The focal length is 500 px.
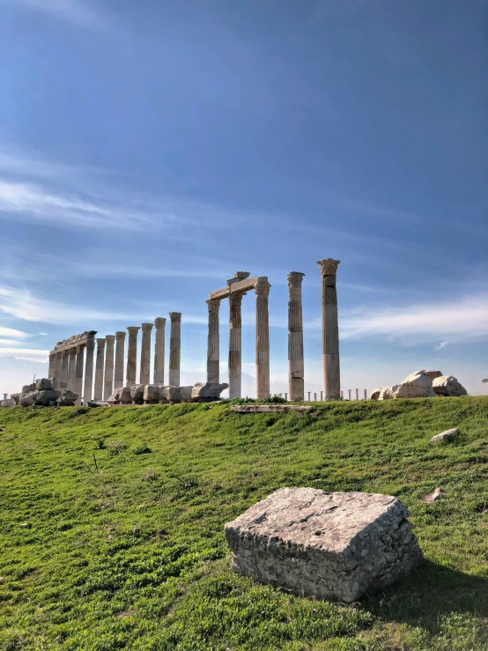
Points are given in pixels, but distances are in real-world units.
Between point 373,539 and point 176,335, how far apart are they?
4026 centimetres

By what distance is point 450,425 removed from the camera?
584 inches

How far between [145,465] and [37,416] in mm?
20624

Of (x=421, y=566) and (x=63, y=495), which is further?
(x=63, y=495)

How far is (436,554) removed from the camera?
23.7 ft

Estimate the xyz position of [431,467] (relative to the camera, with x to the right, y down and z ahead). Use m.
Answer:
(4.29, 3.25, 11.55)

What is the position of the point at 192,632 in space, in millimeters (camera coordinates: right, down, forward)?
(-638, 3796, 6238)

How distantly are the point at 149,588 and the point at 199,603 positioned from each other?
124 centimetres

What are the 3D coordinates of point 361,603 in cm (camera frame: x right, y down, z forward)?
(143, 339, 614)

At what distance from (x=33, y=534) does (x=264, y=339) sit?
927 inches

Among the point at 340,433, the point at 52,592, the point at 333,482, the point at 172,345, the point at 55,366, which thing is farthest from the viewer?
the point at 55,366

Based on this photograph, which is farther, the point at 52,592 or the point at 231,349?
the point at 231,349

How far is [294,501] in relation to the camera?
795cm

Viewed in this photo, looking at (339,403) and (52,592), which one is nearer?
(52,592)

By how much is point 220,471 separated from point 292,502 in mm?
6056

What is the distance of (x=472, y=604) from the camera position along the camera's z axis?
583 centimetres

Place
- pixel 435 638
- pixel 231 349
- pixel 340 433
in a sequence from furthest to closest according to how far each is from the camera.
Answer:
1. pixel 231 349
2. pixel 340 433
3. pixel 435 638

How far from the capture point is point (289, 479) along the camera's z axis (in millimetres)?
11953

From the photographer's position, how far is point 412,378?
2042 cm

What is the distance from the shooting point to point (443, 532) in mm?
8109

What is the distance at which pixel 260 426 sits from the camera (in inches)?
750

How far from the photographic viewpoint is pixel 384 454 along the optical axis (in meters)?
13.2

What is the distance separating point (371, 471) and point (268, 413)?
8.69m
